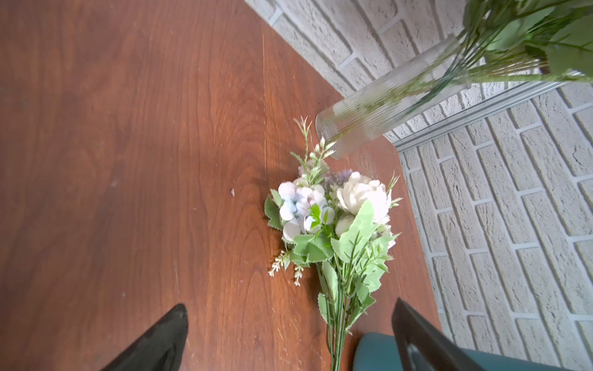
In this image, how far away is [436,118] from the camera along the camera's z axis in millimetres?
658

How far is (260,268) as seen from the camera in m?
0.206

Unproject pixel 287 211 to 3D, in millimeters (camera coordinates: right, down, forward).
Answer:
(-4, 17, 211)

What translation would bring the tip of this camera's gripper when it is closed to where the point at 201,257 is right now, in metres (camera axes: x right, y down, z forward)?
(-0.072, -0.002, 0.075)

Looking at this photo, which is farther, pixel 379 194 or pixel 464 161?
pixel 464 161

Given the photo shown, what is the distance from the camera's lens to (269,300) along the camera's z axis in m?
0.204

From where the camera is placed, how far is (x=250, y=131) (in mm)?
248

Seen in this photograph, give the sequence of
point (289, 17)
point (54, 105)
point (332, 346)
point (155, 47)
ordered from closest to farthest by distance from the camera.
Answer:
point (54, 105) < point (155, 47) < point (332, 346) < point (289, 17)

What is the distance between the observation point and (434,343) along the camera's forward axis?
6.8 cm

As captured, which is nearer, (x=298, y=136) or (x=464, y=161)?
(x=298, y=136)

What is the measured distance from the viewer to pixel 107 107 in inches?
5.95

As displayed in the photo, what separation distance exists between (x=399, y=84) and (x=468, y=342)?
0.666m

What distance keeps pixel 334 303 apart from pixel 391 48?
0.479 meters

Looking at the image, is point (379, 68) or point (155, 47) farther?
point (379, 68)

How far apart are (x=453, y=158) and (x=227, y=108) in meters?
0.720

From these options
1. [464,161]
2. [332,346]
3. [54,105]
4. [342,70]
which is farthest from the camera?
[464,161]

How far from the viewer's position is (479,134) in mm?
619

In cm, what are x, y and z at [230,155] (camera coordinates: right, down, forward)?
(-6.3, -3.6, 21.7)

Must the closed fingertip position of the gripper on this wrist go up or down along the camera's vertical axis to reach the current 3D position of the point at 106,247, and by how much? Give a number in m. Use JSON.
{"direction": "up", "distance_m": 0.019}

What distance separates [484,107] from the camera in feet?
1.975

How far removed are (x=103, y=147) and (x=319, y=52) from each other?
0.416 metres

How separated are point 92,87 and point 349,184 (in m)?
0.211

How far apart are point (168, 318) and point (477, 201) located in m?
0.775

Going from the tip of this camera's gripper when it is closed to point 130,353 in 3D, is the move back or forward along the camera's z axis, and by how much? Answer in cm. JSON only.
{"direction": "back", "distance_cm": 2.8}

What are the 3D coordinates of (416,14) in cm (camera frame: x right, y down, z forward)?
(23.0, -30.8, 38.4)

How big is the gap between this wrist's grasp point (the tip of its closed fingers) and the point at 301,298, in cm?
15.2

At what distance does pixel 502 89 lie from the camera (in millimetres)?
569
